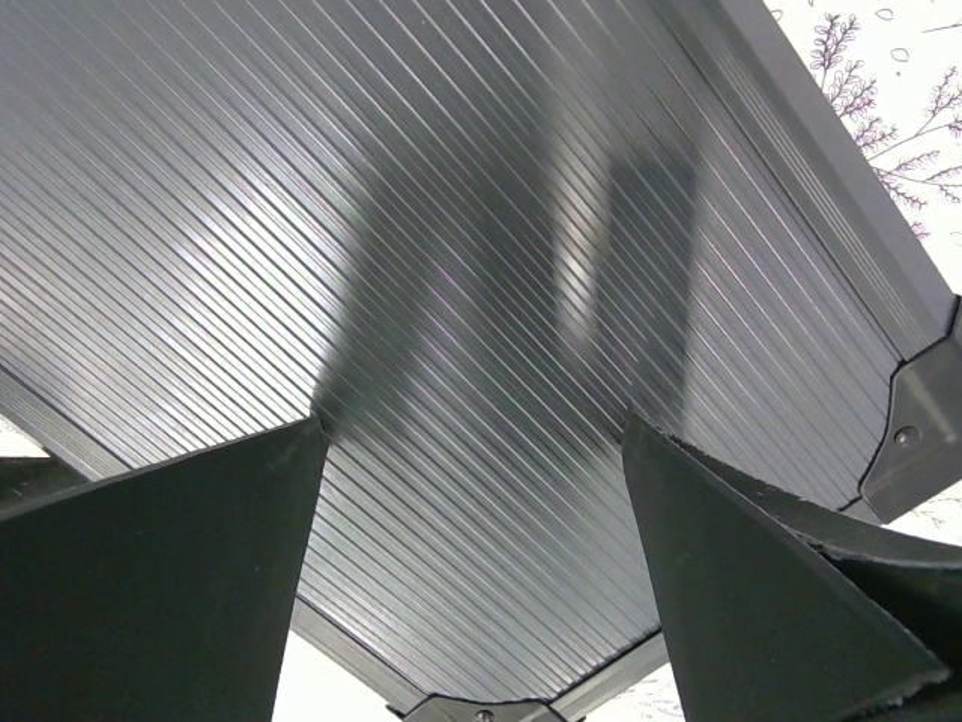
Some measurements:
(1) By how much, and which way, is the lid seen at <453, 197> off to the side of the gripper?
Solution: Around 0.3 centimetres left.
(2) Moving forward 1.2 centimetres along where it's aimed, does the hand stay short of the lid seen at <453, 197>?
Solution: yes
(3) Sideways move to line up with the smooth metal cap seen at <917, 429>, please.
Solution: From here, 11.7 centimetres right.
